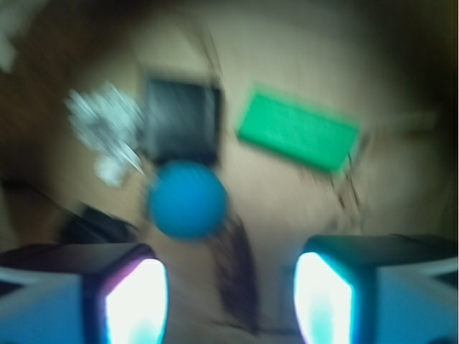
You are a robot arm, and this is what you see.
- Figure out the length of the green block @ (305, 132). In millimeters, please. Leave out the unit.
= 59
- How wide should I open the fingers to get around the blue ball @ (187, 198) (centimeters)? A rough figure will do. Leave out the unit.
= 4
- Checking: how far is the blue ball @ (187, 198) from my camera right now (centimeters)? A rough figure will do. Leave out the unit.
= 11
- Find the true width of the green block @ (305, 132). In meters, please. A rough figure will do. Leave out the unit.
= 0.03
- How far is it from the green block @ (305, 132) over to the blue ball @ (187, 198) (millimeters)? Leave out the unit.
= 69
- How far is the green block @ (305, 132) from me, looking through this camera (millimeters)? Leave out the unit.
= 123
